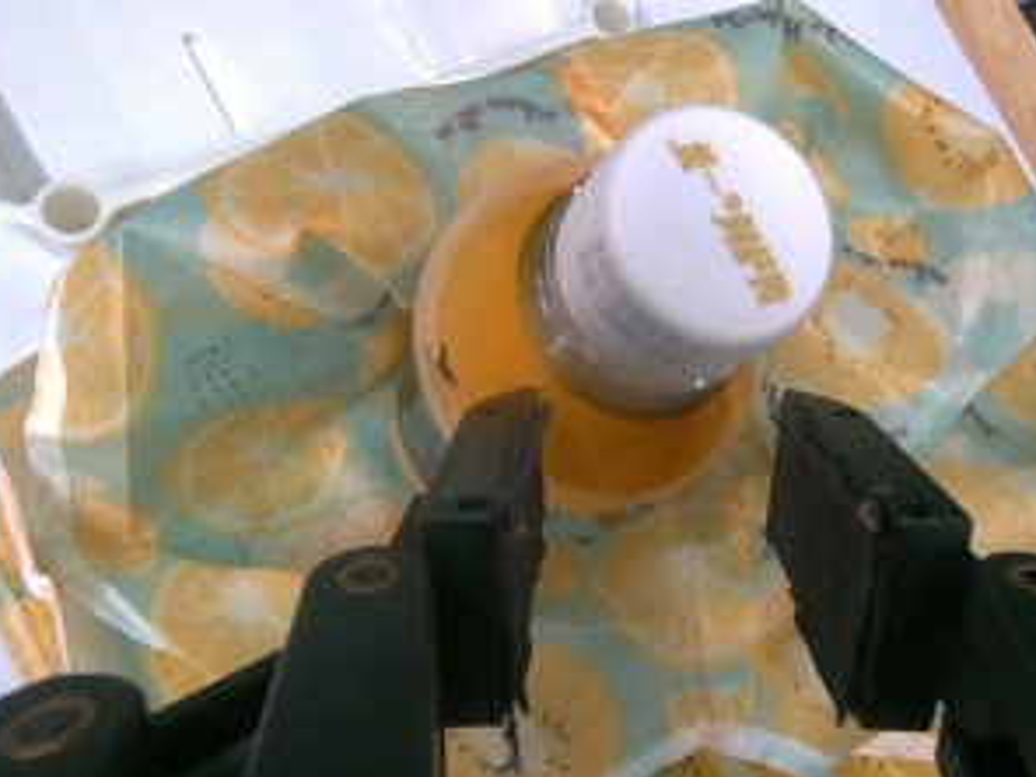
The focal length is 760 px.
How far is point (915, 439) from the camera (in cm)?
19.9
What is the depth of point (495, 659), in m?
0.077
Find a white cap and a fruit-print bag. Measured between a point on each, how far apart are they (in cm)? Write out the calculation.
White cap: pixel (694, 225), depth ≈ 7.5 cm
Fruit-print bag: pixel (169, 467), depth ≈ 19.1 cm
Offset in the image plane ≈ 11.9 cm
Depth offset = 19.1 - 7.5 = 11.6 cm
Distance = sqrt(offset in the image plane^2 + depth offset^2) = sqrt(11.9^2 + 11.6^2) = 16.6 cm
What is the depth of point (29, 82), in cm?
21.8
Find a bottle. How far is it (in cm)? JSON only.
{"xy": [628, 271], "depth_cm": 7.3}
